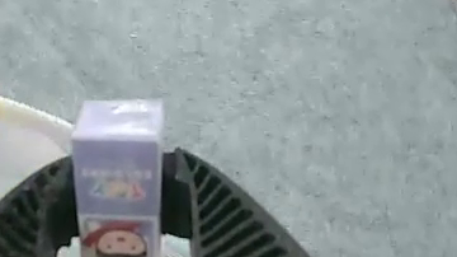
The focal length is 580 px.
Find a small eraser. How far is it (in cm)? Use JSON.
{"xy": [121, 188], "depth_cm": 12.1}
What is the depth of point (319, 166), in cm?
37.7
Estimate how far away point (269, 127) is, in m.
0.392
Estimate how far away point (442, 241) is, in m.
0.352
